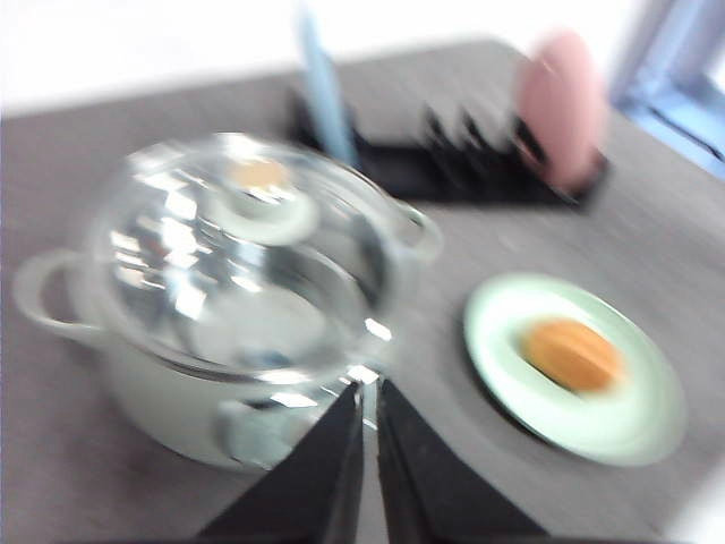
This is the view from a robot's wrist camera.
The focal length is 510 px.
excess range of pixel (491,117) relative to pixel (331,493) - 31.5 in
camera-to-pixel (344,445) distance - 3.7 in
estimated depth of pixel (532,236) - 26.7 in
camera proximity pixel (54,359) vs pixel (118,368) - pixel (118,368)
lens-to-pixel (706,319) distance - 24.6 in
